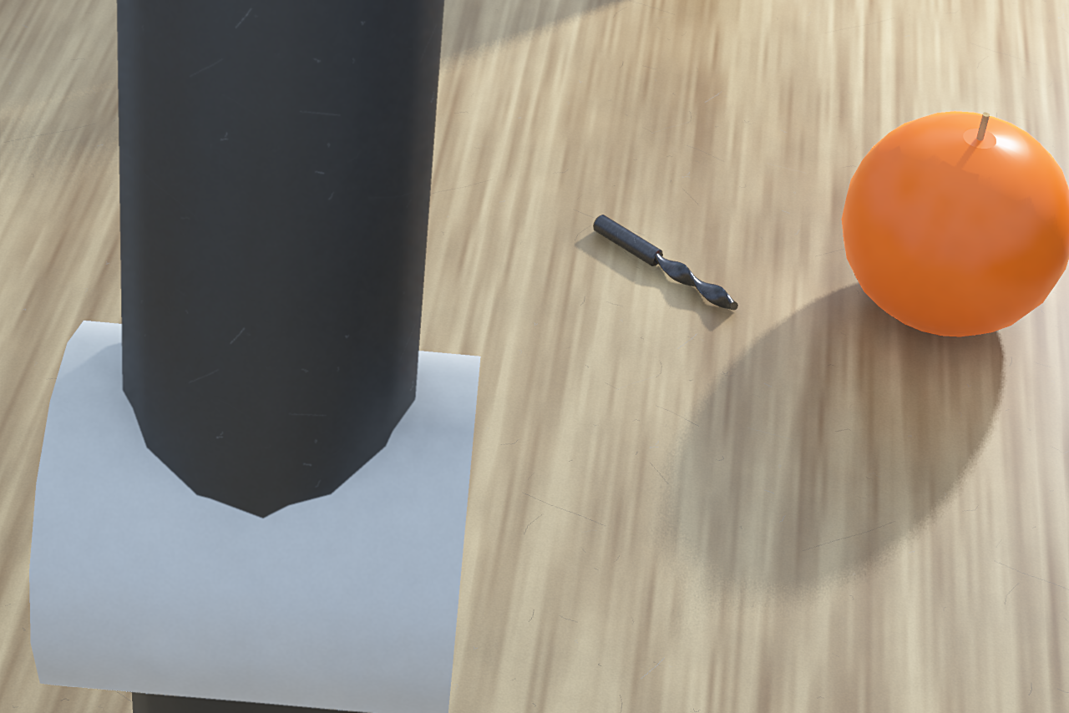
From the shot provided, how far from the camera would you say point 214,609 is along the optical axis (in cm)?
45.4

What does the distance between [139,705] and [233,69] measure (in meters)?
0.18

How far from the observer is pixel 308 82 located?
0.40 m

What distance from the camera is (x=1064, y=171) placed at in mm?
909

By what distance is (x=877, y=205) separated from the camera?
78.9 centimetres

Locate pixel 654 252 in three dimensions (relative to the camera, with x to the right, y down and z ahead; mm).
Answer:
(44, -38, 837)

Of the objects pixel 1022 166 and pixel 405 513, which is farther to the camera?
pixel 1022 166

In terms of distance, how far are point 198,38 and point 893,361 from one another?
0.46 m

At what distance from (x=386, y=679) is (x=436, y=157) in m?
0.44

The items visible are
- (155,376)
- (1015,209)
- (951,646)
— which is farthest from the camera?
(1015,209)

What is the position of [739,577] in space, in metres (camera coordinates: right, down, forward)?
(0.066, 0.071, 0.725)

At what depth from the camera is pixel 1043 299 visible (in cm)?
80.3

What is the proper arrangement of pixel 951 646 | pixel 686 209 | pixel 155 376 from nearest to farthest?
pixel 155 376 < pixel 951 646 < pixel 686 209

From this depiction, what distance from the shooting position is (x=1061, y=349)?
82.5 cm

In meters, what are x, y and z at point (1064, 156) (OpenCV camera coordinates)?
(0.214, -0.081, 0.917)

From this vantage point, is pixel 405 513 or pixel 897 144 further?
pixel 897 144

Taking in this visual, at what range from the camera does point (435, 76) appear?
423 mm

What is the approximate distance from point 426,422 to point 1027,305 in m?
0.39

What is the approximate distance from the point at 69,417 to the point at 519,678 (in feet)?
0.86

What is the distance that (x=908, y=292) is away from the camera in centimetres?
78.9

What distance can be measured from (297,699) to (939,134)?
401 mm

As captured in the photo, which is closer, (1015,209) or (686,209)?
(1015,209)

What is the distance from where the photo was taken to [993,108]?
93.9 cm
